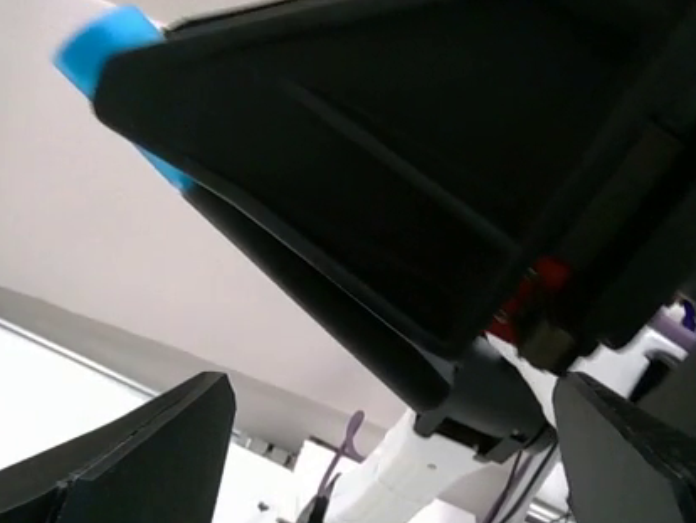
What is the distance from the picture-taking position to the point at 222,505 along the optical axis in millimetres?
725

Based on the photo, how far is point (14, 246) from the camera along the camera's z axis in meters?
0.916

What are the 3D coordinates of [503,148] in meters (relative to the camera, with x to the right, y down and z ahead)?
(0.025, -0.018, 0.106)

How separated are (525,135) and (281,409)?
862mm

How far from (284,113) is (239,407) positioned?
85.6 centimetres

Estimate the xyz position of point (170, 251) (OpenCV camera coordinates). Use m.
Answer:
(-0.235, -0.012, 0.914)

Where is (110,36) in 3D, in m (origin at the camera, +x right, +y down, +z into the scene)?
(-0.042, -0.040, 0.126)

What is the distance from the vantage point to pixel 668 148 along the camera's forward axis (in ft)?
0.316

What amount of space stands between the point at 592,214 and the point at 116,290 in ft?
2.909

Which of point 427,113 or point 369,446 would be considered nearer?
point 427,113

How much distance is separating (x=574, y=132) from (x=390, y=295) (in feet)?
0.133

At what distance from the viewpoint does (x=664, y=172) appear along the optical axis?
0.325 feet

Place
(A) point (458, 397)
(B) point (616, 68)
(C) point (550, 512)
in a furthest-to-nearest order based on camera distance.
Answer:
(C) point (550, 512)
(A) point (458, 397)
(B) point (616, 68)

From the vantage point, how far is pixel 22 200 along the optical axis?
0.912 m

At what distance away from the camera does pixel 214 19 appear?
0.117m

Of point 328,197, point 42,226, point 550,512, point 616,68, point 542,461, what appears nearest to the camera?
point 616,68

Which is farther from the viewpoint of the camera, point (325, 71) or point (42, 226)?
point (42, 226)

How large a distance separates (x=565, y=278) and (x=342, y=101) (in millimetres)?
48

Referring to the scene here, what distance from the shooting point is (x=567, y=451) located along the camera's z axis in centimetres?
12.9

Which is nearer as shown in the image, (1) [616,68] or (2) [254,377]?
(1) [616,68]

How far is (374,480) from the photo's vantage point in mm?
486

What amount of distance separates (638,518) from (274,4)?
0.098 metres

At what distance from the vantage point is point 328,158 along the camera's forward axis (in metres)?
0.115
